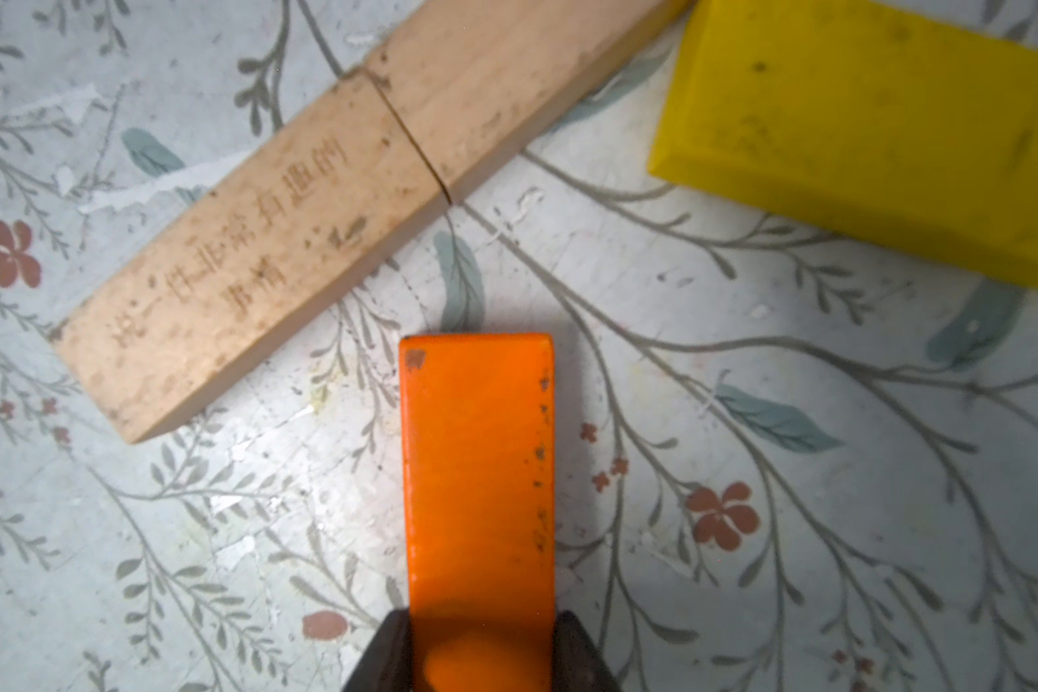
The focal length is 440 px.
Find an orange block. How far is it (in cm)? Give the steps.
Pixel: (477, 384)
Edges: (408, 561), (553, 560)
Apparent span = √((553 − 408)² + (561 − 560)²) = 145 px
Physical span ≈ 2.8 cm
Distance from the camera = focal length × physical span ÷ apparent span = 440 × 2.8 ÷ 145 = 8.5 cm
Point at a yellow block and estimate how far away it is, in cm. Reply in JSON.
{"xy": [888, 126], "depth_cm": 7.5}
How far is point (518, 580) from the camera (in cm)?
8.5
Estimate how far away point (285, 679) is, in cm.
10.7
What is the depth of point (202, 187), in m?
0.093
